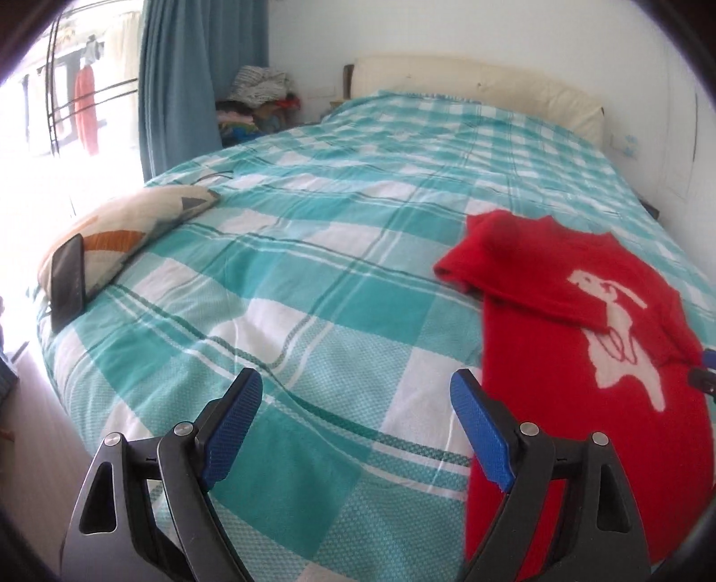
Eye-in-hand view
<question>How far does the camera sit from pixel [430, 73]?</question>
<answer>Approx. 46.5 in.</answer>
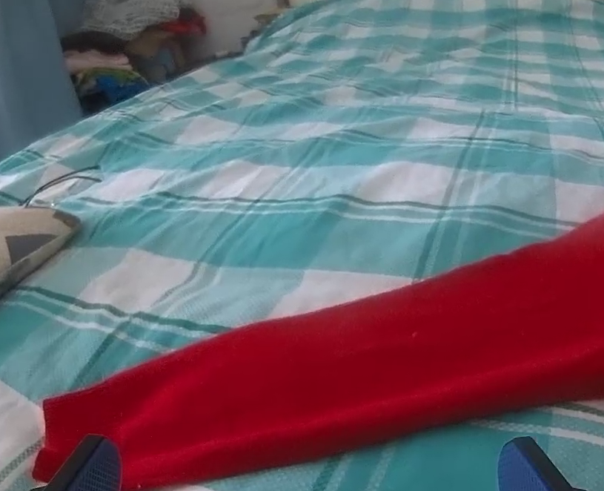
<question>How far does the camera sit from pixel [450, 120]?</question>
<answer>Approx. 22.0 in.</answer>
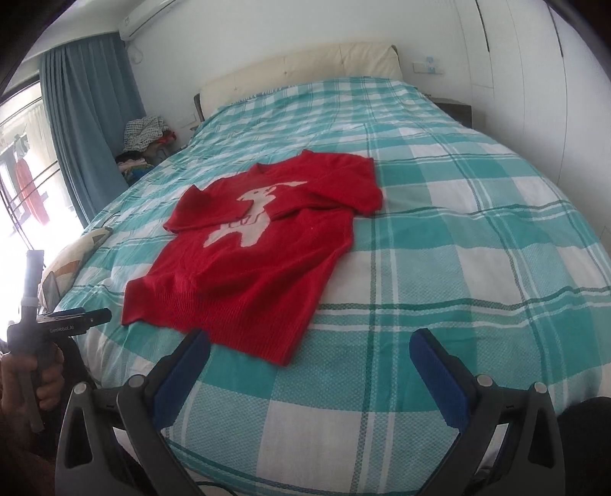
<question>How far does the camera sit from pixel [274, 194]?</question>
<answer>Approx. 16.5 in.</answer>
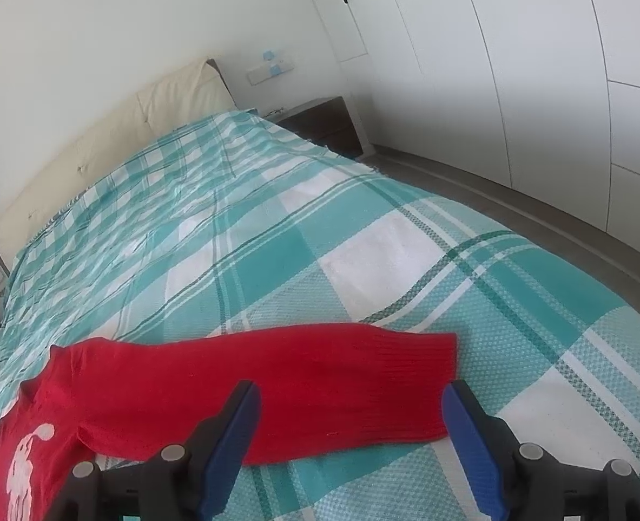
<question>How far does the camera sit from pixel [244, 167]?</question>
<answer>Approx. 29.7 in.</answer>
